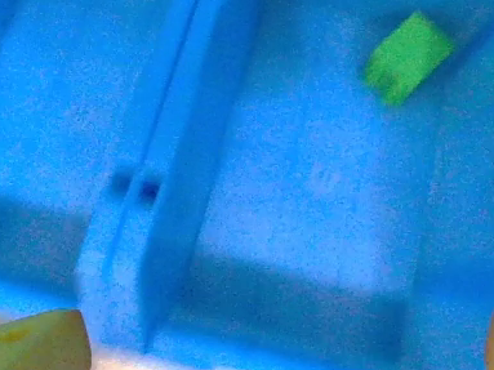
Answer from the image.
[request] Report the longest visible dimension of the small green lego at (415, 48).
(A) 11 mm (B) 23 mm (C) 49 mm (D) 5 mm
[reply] (C) 49 mm
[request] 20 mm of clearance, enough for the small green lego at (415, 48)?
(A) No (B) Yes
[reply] (A) No
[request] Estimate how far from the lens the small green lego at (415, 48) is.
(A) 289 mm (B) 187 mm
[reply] (A) 289 mm
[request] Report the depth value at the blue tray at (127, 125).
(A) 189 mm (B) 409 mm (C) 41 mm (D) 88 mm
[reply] (A) 189 mm
